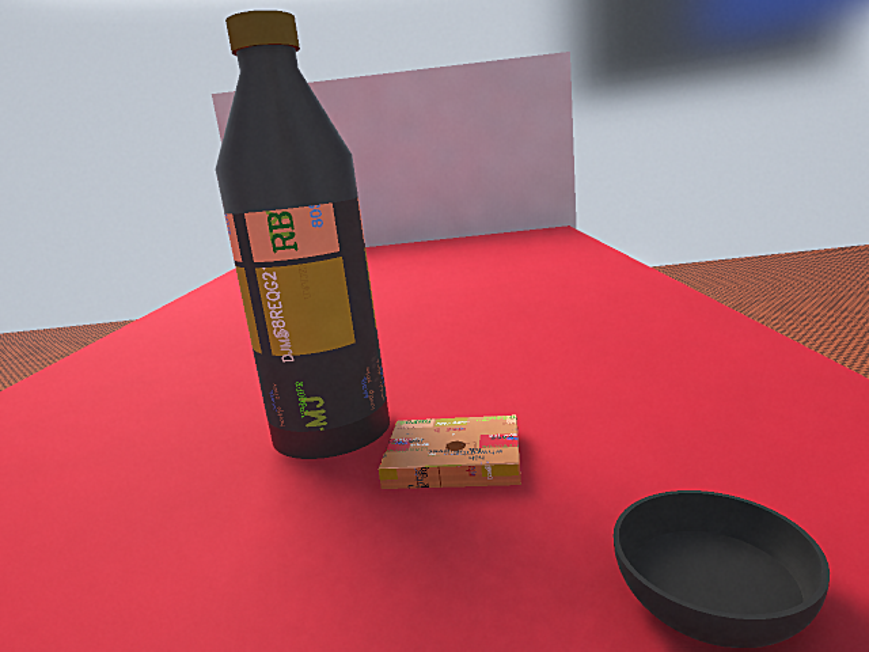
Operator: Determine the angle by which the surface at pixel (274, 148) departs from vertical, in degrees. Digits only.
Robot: 25
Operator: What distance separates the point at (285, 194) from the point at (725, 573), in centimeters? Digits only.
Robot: 21.3
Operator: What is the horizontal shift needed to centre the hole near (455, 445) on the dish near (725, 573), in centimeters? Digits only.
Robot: 11.4
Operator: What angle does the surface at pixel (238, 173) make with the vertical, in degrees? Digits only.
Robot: 0
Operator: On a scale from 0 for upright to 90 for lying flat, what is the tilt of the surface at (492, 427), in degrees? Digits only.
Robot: 90
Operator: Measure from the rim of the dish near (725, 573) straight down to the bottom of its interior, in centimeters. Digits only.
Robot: 1.2
